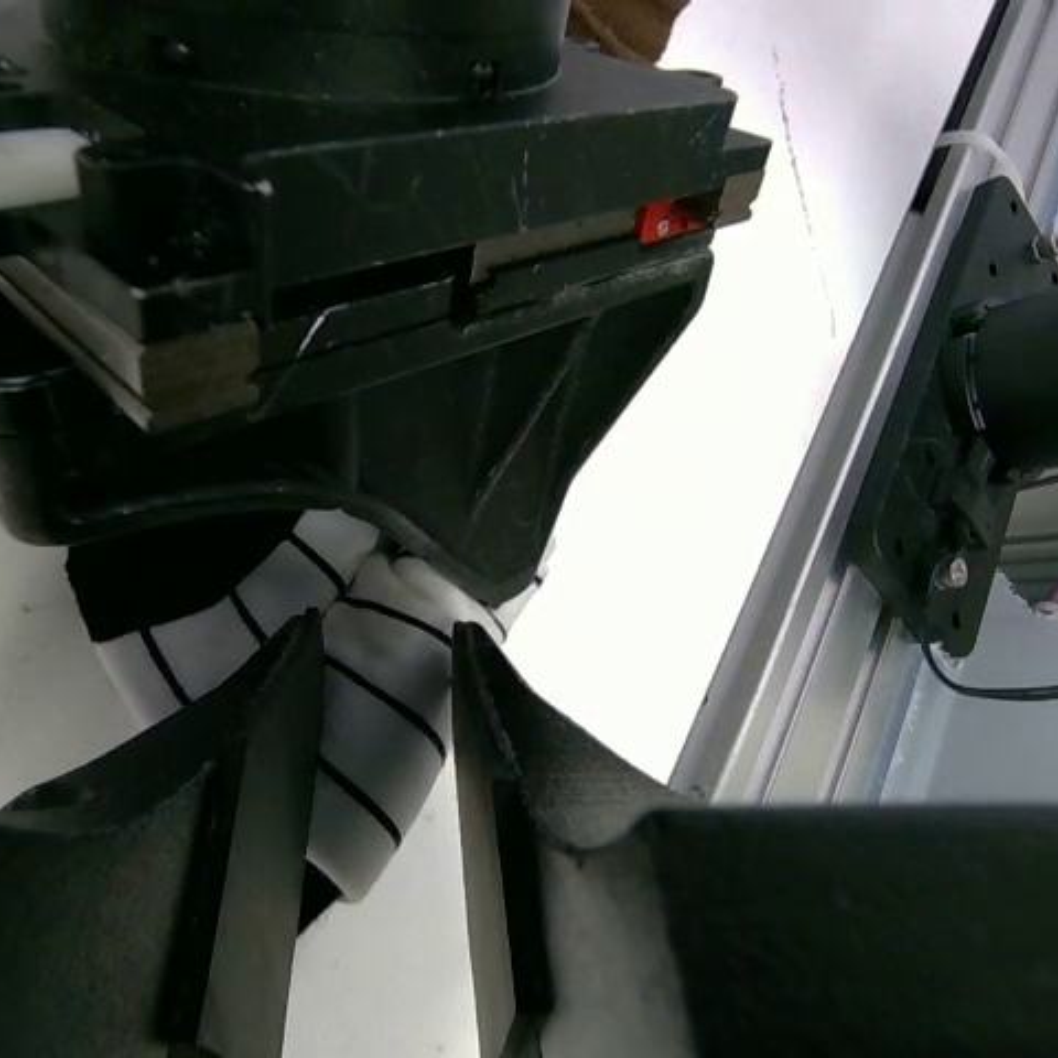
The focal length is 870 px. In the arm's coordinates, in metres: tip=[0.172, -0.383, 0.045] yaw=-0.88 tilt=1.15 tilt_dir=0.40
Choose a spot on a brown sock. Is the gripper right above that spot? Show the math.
Brown sock: at (631, 31)
Where the gripper would land: (356, 639)
Offset right in the image ~ 0.071 m
Offset up in the image ~ 0.155 m
Image right, in the arm's axes = (cos(yaw), sin(yaw)) = (cos(-0.88), sin(-0.88)) = (0.637, -0.771)
Image up, in the arm's axes = (-sin(yaw), cos(yaw)) = (0.771, 0.637)
Move = offset right * image right + offset up * image up = 0.071 * (0.637, -0.771) + 0.155 * (0.771, 0.637) = (0.165, 0.044) m
Goal = tip + move = (0.172, -0.383) + (0.165, 0.044) = (0.337, -0.339) m
Length of the move = sqrt(0.165**2 + 0.044**2) = 0.171 m
Lined up (within 0.02 m)? 0.171 >= 0.02, so no
